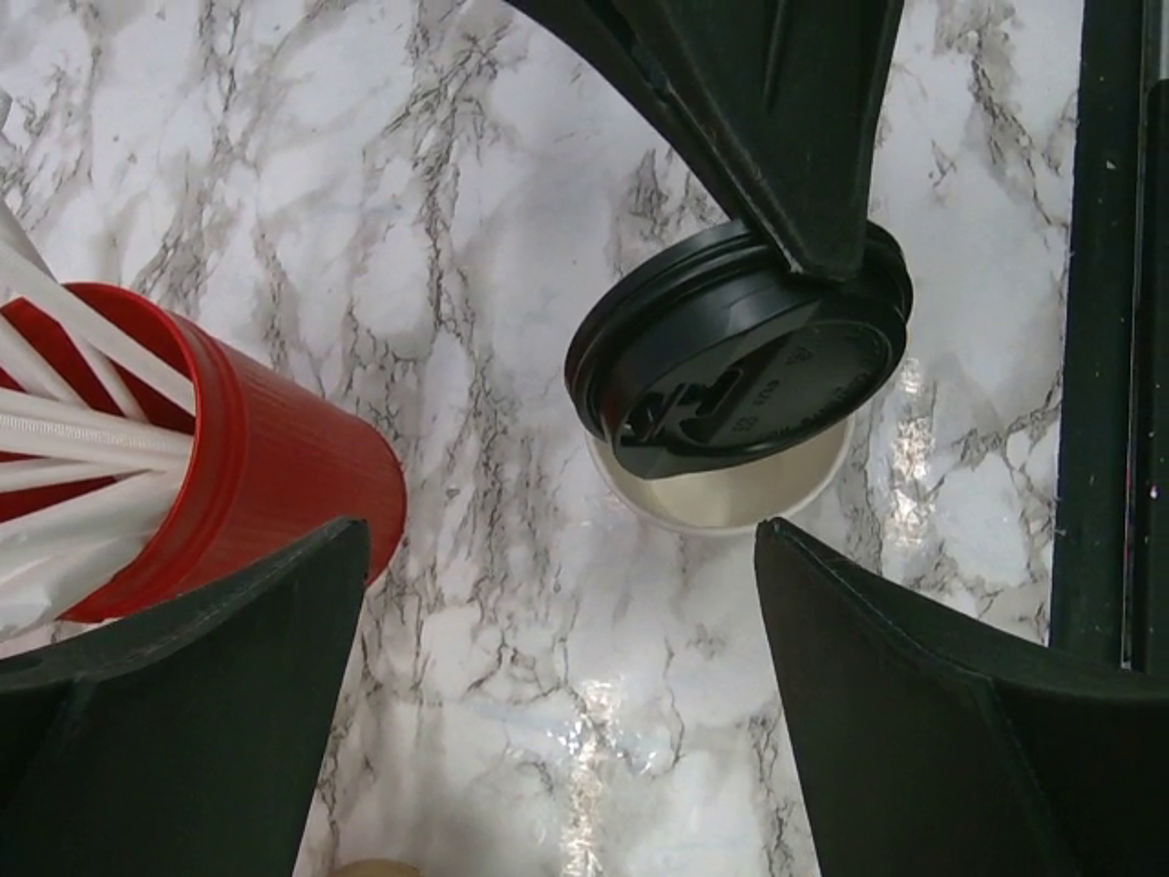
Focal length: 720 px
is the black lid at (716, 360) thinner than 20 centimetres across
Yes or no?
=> Yes
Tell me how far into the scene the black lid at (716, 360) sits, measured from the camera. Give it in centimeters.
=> 15.6 centimetres
